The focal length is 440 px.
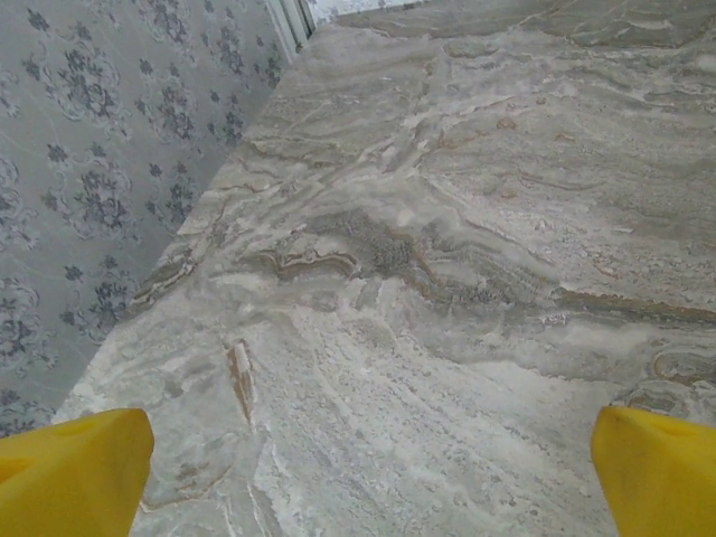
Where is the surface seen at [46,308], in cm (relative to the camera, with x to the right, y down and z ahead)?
(-22.5, 2.8, 30.8)

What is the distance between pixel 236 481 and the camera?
20.6 cm

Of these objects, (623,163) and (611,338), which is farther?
(623,163)

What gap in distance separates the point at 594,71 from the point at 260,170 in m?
0.271

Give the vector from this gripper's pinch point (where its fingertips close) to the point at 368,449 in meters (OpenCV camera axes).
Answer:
(0.001, 0.047, 0.106)

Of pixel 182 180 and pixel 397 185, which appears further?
pixel 182 180

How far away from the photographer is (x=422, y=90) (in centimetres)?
37.5

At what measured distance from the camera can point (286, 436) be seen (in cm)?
21.3

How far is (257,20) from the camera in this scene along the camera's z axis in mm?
515

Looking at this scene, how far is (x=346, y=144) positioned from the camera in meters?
0.353

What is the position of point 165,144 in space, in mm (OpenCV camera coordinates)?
(-182, -114, 399)

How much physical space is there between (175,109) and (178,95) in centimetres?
1.4

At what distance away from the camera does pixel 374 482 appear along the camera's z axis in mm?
189

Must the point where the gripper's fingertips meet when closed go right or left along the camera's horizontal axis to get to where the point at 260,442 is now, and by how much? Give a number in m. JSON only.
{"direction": "left", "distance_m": 0.052}

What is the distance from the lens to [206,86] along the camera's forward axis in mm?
444

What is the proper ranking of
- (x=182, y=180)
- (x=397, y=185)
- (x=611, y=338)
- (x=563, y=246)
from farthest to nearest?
(x=182, y=180) > (x=397, y=185) > (x=563, y=246) > (x=611, y=338)

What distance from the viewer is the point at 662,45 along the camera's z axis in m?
0.325

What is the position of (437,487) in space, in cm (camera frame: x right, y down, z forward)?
(3.1, 9.1, 18.2)

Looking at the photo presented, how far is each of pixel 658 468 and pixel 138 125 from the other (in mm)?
415

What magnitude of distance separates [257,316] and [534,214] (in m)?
0.175

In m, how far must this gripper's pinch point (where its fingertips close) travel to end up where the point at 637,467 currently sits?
0.050

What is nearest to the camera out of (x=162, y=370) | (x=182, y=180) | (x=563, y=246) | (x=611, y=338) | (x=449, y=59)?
(x=611, y=338)

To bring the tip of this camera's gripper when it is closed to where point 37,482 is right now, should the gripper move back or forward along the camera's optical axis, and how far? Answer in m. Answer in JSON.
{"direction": "back", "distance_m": 0.028}

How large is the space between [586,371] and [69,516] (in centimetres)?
19.2

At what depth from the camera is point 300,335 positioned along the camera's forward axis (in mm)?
249

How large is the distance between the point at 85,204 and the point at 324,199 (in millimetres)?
185

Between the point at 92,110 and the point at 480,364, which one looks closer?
the point at 480,364
